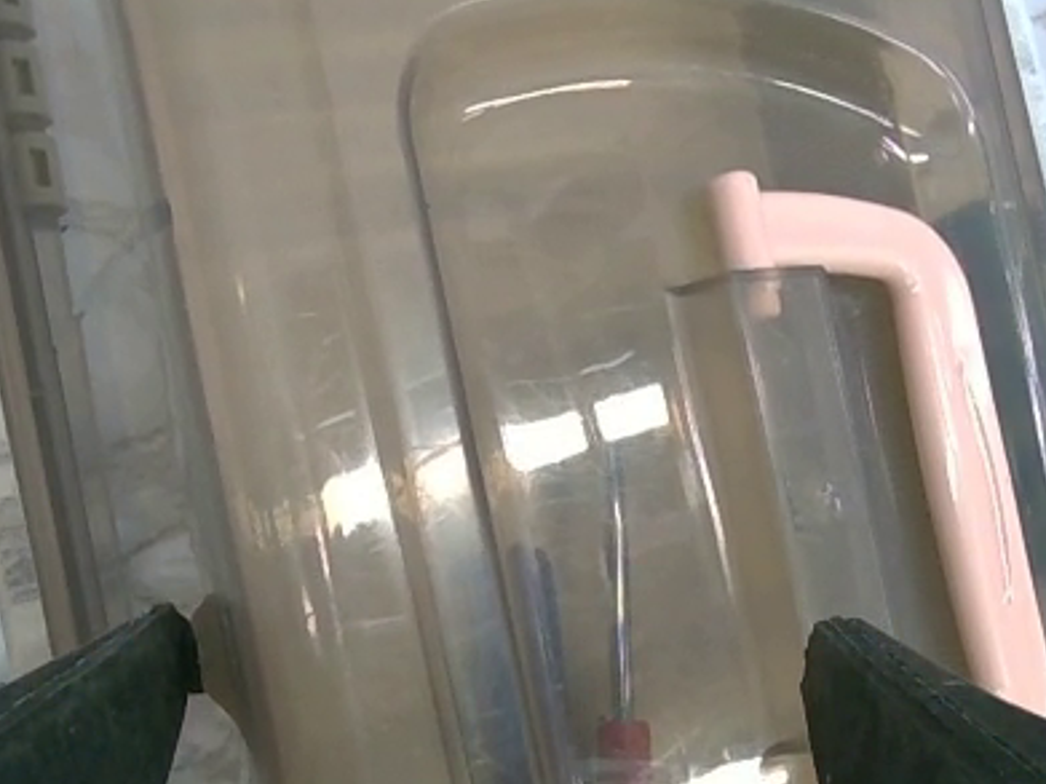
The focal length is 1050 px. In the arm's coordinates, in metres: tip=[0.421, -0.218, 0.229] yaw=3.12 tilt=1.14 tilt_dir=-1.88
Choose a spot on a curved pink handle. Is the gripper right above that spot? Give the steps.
Curved pink handle: pixel (769, 231)
Where the gripper would land: (490, 646)
Offset right in the picture ≈ 0.050 m
Offset up in the picture ≈ 0.074 m
Picture right, in the arm's axes = (cos(yaw), sin(yaw)) = (cos(3.12), sin(3.12)) = (-1.000, 0.022)
Picture up, in the arm's axes = (-sin(yaw), cos(yaw)) = (-0.022, -1.000)
Move = offset right * picture right + offset up * picture up = 0.050 * (-1.000, 0.022) + 0.074 * (-0.022, -1.000) = (-0.052, -0.073) m
New position = tip + move = (0.421, -0.218) + (-0.052, -0.073) = (0.369, -0.291) m
Distance to move = sqrt((-0.052)^2 + (-0.073)^2) = 0.090 m
Lined up (within 0.02 m)? 0.090 >= 0.02, so no
